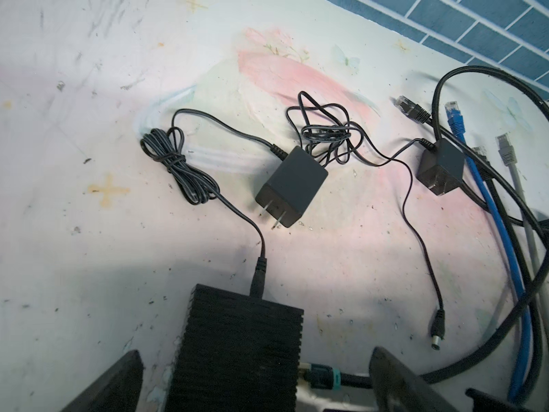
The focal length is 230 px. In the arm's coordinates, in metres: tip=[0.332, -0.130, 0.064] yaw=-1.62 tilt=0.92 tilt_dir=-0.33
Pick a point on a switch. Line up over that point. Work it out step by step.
Switch: pixel (236, 349)
Going straight down, the gripper lands at: (232, 353)
Offset right in the image ≈ 0.002 m
Offset up in the image ≈ 0.002 m
Image right, in the arm's axes = (cos(yaw), sin(yaw)) = (cos(-1.62), sin(-1.62)) = (-0.049, -0.999)
Image up, in the arm's axes = (-sin(yaw), cos(yaw)) = (0.999, -0.049)
Move = offset right · image right + offset up · image up = 0.002 · (-0.049, -0.999) + 0.002 · (0.999, -0.049) = (0.002, -0.002) m
Goal = tip + move = (0.332, -0.130) + (0.002, -0.002) = (0.334, -0.132) m
Distance to move = √(0.002² + (-0.002)²) = 0.003 m
Lined up already (within 0.02 m)? 0.003 < 0.02, so yes
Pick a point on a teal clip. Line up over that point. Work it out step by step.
Teal clip: pixel (337, 380)
Going straight down, the gripper lands at: (232, 353)
Offset right in the image ≈ 0.068 m
Offset up in the image ≈ -0.017 m
Image right, in the arm's axes = (cos(yaw), sin(yaw)) = (cos(-1.62), sin(-1.62)) = (-0.049, -0.999)
Image up, in the arm's axes = (-sin(yaw), cos(yaw)) = (0.999, -0.049)
Move = offset right · image right + offset up · image up = 0.068 · (-0.049, -0.999) + (-0.017) · (0.999, -0.049) = (-0.020, -0.067) m
Goal = tip + move = (0.332, -0.130) + (-0.020, -0.067) = (0.312, -0.197) m
Distance to move = √((-0.020)² + (-0.067)²) = 0.070 m
Lined up already (within 0.02 m)? 0.070 ≥ 0.02, so no
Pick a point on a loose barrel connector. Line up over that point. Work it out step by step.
Loose barrel connector: pixel (438, 335)
Going straight down, the gripper lands at: (232, 353)
Offset right in the image ≈ 0.178 m
Offset up in the image ≈ 0.006 m
Image right, in the arm's axes = (cos(yaw), sin(yaw)) = (cos(-1.62), sin(-1.62)) = (-0.049, -0.999)
Image up, in the arm's axes = (-sin(yaw), cos(yaw)) = (0.999, -0.049)
Move = offset right · image right + offset up · image up = 0.178 · (-0.049, -0.999) + 0.006 · (0.999, -0.049) = (-0.003, -0.178) m
Goal = tip + move = (0.332, -0.130) + (-0.003, -0.178) = (0.329, -0.308) m
Distance to move = √((-0.003)² + (-0.178)²) = 0.178 m
Lined up already (within 0.02 m)? 0.178 ≥ 0.02, so no
